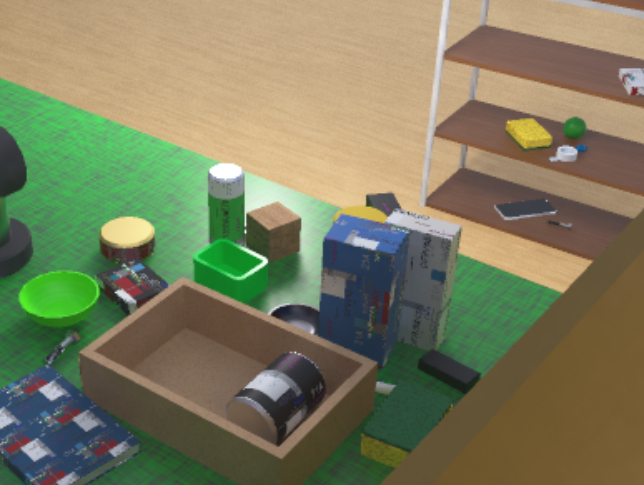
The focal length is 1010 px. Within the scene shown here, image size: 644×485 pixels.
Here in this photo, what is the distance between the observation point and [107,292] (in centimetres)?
141.6

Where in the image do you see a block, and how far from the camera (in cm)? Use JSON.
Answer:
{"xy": [448, 370], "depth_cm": 129.6}

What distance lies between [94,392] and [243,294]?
283 mm

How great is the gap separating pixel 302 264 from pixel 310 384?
1.145 ft

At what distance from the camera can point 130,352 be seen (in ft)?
4.18

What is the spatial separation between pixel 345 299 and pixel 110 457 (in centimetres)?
35.4

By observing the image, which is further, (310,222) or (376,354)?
(310,222)

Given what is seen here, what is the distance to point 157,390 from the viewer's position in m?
1.15

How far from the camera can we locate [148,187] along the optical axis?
1.69 meters

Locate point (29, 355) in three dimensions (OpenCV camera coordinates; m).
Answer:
(-0.387, 0.149, 1.304)

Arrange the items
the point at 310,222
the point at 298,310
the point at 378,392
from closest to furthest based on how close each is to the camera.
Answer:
1. the point at 378,392
2. the point at 298,310
3. the point at 310,222

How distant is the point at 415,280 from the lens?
4.295 feet

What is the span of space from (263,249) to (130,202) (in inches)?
10.81

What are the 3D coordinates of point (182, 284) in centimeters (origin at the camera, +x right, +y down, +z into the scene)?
(-18.4, 5.4, 132.9)

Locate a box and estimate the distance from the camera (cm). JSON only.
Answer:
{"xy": [426, 277], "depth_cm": 129.9}

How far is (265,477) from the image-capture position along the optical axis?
1100 mm

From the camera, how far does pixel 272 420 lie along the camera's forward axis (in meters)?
1.14

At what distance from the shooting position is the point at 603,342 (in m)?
0.71

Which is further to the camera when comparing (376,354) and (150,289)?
(150,289)
